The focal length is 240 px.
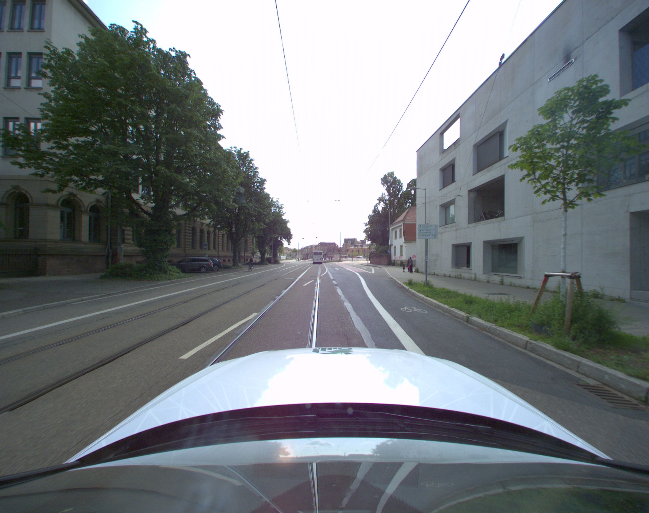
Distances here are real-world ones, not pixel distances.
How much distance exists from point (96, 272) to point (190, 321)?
64.7 feet

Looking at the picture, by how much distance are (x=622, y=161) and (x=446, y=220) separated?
18.6m

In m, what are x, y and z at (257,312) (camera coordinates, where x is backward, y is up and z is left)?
(-6.72, -1.57, 1.99)

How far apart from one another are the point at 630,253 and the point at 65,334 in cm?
1624

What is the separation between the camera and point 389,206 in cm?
6495

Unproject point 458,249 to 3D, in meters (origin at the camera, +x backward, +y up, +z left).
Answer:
(-19.48, 0.44, -10.39)

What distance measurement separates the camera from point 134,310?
7007 millimetres

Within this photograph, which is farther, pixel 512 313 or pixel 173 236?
pixel 173 236

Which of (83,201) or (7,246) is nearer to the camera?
(7,246)

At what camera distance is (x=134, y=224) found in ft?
48.7

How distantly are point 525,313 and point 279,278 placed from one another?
1421 cm

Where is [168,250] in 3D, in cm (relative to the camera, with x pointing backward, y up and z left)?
(-1713, 30, 1133)

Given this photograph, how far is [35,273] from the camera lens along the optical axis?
609 inches

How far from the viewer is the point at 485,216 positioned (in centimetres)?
1662

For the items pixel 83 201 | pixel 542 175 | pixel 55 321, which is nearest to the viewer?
pixel 542 175

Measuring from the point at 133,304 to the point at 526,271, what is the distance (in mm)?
17322

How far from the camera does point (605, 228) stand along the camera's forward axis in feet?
29.9

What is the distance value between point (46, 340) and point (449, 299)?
35.1 feet

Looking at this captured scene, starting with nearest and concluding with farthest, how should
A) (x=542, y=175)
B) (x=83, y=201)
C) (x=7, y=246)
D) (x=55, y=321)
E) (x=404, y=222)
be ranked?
(x=542, y=175)
(x=55, y=321)
(x=7, y=246)
(x=83, y=201)
(x=404, y=222)

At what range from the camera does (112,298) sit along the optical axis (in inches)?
372

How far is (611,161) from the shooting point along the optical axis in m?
4.64

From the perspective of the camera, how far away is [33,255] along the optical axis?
15681mm
